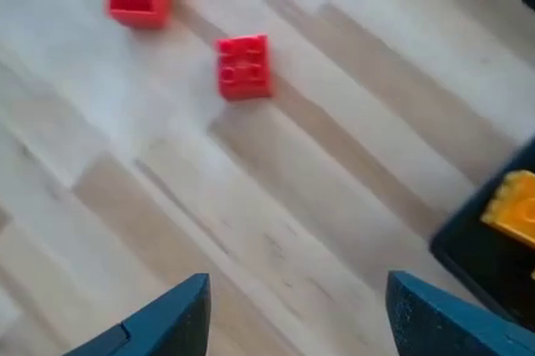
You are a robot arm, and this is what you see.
The separation between the fingertips and the black tray @ (514, 271) measures 0.185 m.
